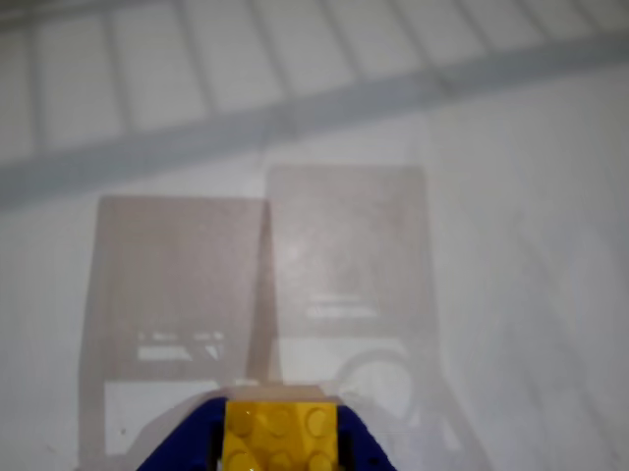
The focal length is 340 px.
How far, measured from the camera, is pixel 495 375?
128 mm

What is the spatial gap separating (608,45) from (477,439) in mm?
208

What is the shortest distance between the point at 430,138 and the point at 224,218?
0.10 m

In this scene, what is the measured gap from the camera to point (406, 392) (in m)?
0.12

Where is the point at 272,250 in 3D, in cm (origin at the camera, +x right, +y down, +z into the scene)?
(-1.6, 0.4, 13.5)

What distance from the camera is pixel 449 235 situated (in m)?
0.14

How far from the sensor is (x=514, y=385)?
0.13m

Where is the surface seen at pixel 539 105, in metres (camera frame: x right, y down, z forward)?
(0.108, -0.064, 0.162)

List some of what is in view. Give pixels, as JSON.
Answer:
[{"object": "yellow lego brick", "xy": [278, 437]}, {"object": "smooth white table", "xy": [491, 244]}]

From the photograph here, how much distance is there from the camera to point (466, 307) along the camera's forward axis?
0.441ft

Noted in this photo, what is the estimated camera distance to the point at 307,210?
140 mm

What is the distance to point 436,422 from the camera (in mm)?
122

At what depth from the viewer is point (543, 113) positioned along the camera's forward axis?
0.16 metres

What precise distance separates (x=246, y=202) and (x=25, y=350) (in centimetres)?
9.5

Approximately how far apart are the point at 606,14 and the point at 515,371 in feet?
0.67
